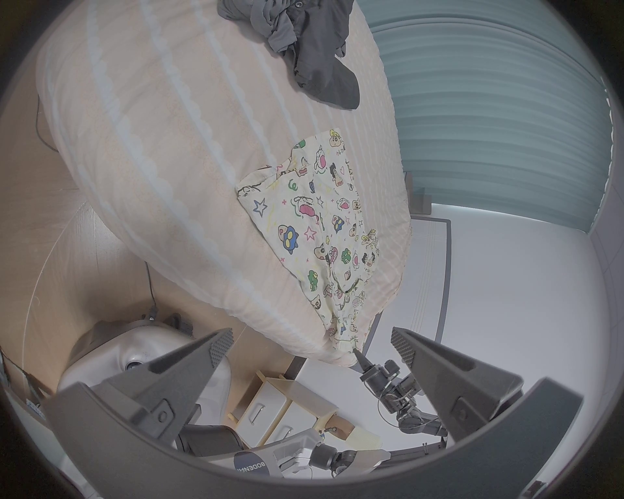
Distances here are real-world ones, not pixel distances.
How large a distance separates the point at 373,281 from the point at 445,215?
133.2 centimetres

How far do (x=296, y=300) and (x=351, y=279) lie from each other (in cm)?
24.8

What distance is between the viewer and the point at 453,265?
1.07 m

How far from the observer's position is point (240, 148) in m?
0.19

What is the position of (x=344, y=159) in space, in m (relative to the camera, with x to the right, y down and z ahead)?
(0.088, -0.238, 0.404)

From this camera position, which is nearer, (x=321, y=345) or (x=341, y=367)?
(x=321, y=345)

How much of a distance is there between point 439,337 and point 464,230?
3.387 feet

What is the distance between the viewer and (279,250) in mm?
272

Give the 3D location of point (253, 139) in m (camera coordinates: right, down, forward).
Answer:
(-0.083, -0.157, 0.206)

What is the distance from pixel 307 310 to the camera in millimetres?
377

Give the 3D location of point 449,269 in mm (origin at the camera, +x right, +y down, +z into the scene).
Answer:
(1075, 150, 1071)

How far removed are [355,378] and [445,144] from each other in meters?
1.99

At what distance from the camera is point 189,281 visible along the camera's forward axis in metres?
0.21

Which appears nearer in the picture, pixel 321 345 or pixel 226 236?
pixel 226 236

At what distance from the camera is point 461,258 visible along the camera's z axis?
3.532 feet

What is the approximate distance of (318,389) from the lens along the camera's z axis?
0.91 meters

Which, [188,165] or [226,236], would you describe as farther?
[226,236]

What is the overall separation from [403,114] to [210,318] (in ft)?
6.49

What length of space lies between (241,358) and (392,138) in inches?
61.02

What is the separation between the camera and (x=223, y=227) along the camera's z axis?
0.20m

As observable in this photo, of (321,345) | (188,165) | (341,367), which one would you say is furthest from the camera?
(341,367)

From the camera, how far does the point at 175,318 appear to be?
17.27 inches

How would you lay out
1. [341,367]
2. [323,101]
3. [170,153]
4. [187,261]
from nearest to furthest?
[170,153] → [187,261] → [323,101] → [341,367]
